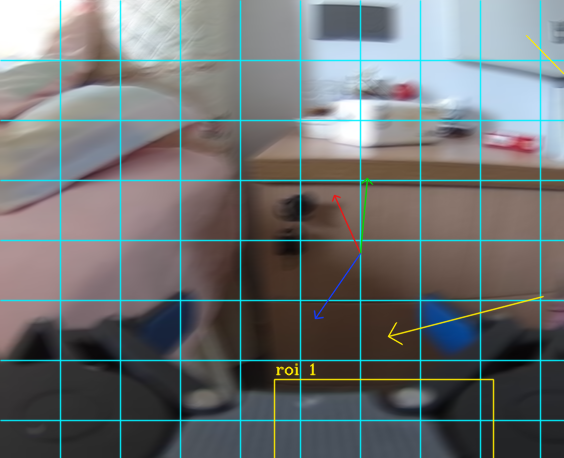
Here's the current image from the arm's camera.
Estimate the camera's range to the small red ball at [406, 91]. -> Around 482 millimeters.
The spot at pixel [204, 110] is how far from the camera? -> Estimated at 676 millimeters.
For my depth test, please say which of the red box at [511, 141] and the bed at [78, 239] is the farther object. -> Farther: the red box
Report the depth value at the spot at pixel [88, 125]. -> The depth is 363 millimeters.
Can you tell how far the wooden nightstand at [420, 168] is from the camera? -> Looks like 343 millimeters.
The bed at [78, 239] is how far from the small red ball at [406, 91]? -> Around 475 millimeters.
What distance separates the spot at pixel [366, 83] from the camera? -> Its depth is about 695 millimeters.
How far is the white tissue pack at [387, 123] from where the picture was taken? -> Approximately 422 millimeters.
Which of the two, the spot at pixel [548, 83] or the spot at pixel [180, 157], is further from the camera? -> The spot at pixel [548, 83] is farther.
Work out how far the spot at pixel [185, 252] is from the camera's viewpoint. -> 411 millimeters.
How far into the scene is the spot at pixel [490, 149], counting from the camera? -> 440 millimeters.
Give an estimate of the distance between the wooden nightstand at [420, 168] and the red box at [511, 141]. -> Just about 245 millimeters.
